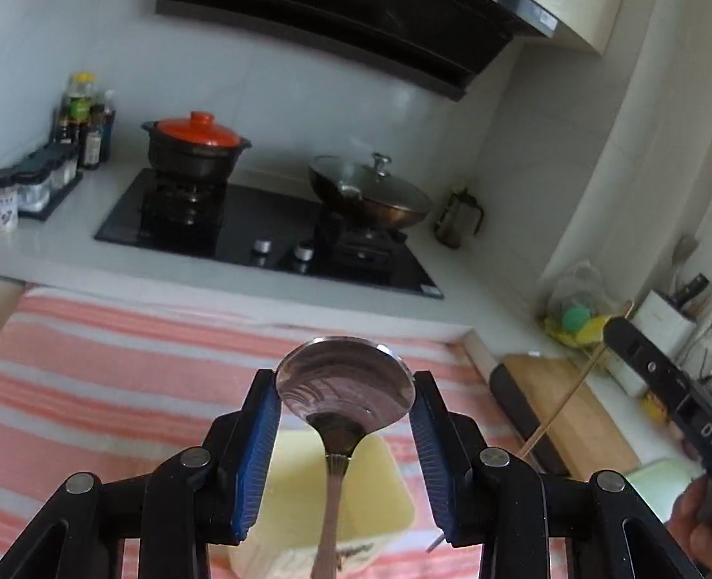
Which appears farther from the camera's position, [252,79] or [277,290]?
[252,79]

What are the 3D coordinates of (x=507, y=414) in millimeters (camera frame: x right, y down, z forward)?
(285, 234, 686)

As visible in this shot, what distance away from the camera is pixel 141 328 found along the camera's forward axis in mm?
564

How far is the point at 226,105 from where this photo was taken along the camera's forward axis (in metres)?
0.982

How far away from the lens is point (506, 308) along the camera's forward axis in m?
0.992

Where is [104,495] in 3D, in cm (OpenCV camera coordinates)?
(-5.2, 4.4, 6.4)

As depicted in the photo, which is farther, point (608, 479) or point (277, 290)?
point (277, 290)

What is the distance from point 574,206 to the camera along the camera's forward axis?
34.23 inches

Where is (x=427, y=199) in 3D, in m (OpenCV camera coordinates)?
(0.177, -0.220, 0.957)

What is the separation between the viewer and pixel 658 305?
788mm

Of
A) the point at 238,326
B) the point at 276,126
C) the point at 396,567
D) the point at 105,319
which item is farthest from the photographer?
the point at 276,126

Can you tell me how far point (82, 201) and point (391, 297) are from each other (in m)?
0.707

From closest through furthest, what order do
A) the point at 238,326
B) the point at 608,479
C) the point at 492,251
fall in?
the point at 608,479, the point at 238,326, the point at 492,251

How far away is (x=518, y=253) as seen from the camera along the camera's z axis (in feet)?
3.426

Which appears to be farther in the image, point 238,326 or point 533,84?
point 533,84

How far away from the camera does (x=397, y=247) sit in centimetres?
97.9

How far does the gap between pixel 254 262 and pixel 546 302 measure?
0.763m

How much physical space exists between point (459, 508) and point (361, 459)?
372mm

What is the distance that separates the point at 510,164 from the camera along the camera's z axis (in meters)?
1.104

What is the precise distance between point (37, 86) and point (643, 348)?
1.037 m

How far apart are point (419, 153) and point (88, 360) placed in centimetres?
108.3

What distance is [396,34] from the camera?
862 mm

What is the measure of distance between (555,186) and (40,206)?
1.198 metres
